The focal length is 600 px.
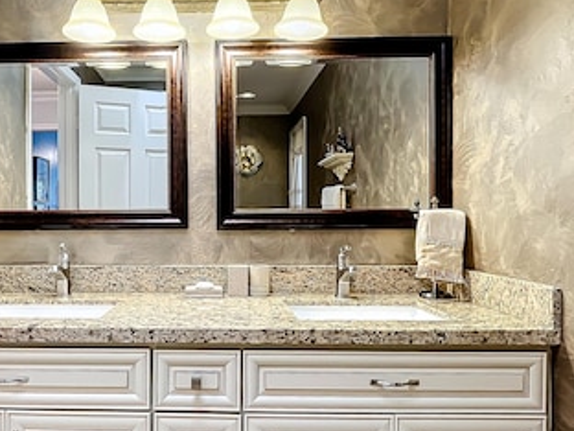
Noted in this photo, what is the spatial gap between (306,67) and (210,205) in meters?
0.62

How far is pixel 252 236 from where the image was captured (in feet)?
7.34

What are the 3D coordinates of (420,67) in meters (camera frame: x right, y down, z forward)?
(0.47, -0.54, 2.29)

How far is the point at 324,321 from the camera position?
5.53ft

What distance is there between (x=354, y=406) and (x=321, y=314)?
46 centimetres

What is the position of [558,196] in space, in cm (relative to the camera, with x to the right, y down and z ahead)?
(67, -5, 161)

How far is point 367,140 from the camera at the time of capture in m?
2.27

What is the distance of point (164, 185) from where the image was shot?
2190 mm

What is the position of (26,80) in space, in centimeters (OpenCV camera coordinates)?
(-98, -51, 215)

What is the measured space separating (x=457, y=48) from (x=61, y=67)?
4.73 ft

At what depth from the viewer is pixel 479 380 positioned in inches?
63.7

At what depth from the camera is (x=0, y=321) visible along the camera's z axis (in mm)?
1528

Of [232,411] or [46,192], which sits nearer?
[232,411]

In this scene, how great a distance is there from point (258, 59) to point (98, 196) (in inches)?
30.7

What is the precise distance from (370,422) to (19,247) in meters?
1.39

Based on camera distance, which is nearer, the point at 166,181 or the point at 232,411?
the point at 232,411

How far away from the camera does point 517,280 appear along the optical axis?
5.89ft

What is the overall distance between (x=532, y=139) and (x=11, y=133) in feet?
5.70

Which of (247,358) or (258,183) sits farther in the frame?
(258,183)

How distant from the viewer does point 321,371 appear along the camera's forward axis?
1.58 metres

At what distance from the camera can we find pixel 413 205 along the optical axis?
7.46 feet
